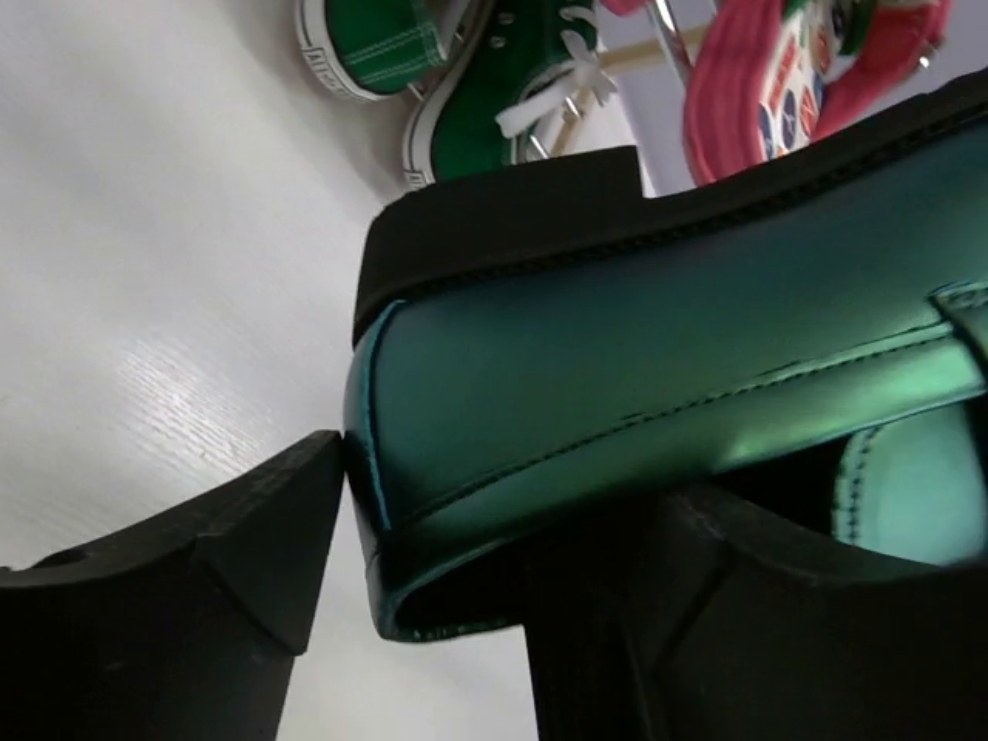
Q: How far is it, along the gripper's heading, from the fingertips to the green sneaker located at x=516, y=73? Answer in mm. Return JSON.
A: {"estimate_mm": 261}
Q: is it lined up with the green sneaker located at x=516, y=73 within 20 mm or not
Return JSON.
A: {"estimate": false}
